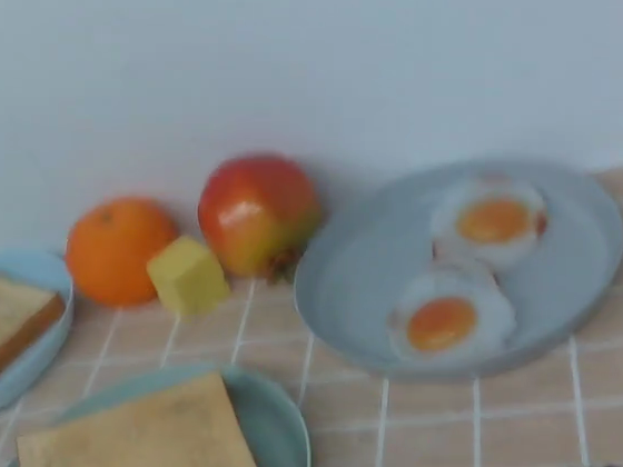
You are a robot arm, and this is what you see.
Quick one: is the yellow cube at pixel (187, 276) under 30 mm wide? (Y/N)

N.

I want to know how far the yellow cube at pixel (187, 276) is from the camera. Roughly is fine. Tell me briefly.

The yellow cube at pixel (187, 276) lies at roughly 649 mm from the camera.

